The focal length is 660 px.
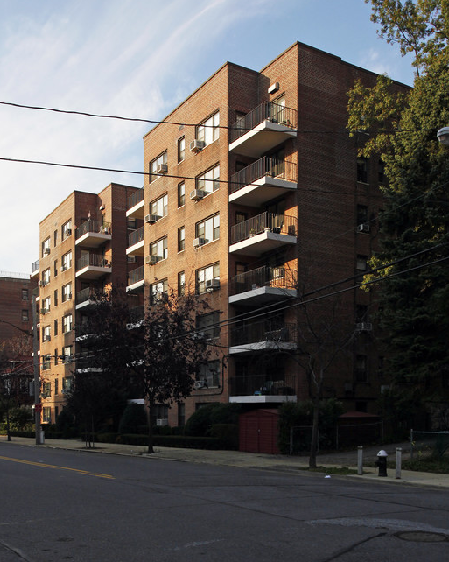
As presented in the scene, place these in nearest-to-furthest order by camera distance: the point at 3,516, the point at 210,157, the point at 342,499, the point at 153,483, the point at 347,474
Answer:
1. the point at 3,516
2. the point at 342,499
3. the point at 153,483
4. the point at 347,474
5. the point at 210,157

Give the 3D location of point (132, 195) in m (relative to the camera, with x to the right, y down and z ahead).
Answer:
(-7.11, -6.60, 50.88)

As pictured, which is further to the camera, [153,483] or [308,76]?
[308,76]

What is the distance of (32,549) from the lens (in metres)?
8.30

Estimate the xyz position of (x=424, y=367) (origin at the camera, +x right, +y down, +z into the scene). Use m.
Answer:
(8.36, 3.61, 27.65)

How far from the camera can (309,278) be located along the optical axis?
101ft

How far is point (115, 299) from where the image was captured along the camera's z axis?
36431 mm

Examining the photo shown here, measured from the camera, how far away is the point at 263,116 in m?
34.8

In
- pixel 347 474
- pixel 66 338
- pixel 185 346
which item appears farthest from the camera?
pixel 66 338

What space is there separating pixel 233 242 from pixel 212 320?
4.72 meters

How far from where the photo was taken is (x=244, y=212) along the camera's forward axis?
122 feet

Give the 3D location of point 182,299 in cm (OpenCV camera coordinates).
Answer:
(-217, 97, 3407)

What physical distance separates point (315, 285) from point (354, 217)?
537 cm

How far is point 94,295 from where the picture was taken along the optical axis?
118ft

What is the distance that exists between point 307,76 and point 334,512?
28028 mm

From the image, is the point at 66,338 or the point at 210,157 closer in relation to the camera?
the point at 210,157

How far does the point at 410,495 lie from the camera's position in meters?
14.8

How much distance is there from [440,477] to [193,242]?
22.8 meters

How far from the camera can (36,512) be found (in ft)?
37.5

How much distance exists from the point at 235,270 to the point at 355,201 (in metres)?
7.63

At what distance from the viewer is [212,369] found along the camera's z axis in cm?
3589

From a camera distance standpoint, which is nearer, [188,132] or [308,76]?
[308,76]

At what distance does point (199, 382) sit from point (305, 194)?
1222 cm
